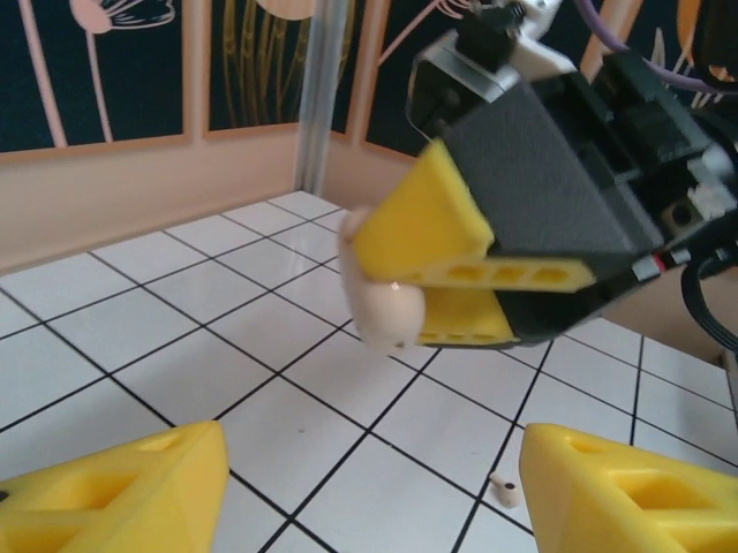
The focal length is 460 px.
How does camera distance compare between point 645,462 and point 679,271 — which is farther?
point 679,271

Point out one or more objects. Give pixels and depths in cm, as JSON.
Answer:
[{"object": "earbud", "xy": [504, 490], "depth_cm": 34.9}, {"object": "case", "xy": [381, 297], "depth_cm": 13.3}]

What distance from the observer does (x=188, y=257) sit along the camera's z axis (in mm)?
568

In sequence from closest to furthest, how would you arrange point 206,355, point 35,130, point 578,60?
point 206,355 → point 35,130 → point 578,60

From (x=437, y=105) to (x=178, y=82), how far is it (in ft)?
1.694

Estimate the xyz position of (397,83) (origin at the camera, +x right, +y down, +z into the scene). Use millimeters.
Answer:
(51, -325, 754)

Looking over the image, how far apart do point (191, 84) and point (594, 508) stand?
681mm

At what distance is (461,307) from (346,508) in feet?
0.673

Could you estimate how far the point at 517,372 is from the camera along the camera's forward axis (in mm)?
488

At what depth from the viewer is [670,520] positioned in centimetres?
5.8

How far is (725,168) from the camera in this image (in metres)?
0.150

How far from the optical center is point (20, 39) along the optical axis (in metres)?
0.438

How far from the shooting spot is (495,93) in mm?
181

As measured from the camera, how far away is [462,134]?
4.83 inches

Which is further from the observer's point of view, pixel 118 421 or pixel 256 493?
pixel 118 421

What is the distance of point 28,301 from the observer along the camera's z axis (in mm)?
441

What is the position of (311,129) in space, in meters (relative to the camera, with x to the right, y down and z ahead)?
(-0.101, -0.276, 0.841)

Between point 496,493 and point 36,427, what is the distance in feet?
1.132
